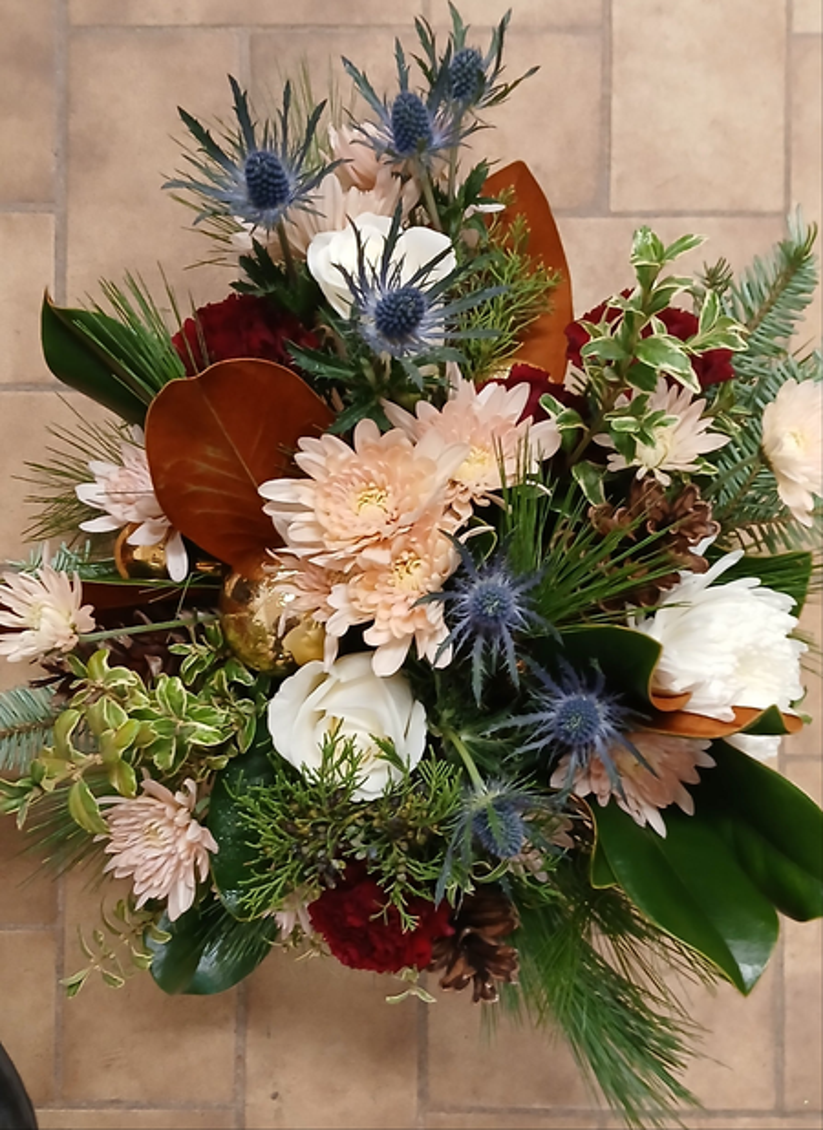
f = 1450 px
The peach chrysanthemum at [359, 494] and the brown magnolia leaf underside at [549, 255] differ in depth, and the closer of them is the peach chrysanthemum.
The physical length of the peach chrysanthemum at [359, 494] comes to roughly 0.078 m.
A grasp on the pine cone at [657, 520] requires a jaw opening of about 0.045 m.
Measured end to end, the burgundy carnation at [675, 328] is approximately 0.064 m.
The physical length of the gold ornament ball at [267, 624] comes to roughly 0.047 m.
